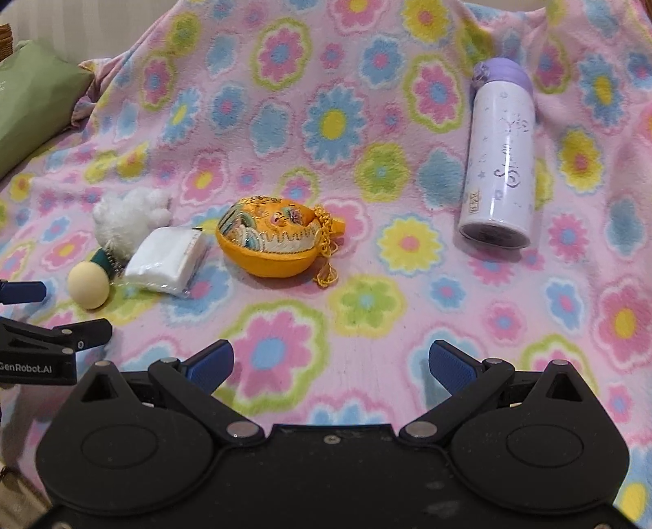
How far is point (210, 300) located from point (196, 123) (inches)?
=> I get 8.6 in.
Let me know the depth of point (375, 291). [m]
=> Roughly 0.208 m from the viewpoint.
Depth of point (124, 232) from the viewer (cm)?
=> The depth is 20.6 cm.
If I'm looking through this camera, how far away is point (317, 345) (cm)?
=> Looks like 17.5 cm.
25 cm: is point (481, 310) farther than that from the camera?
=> Nope
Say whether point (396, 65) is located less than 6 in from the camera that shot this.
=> Nope
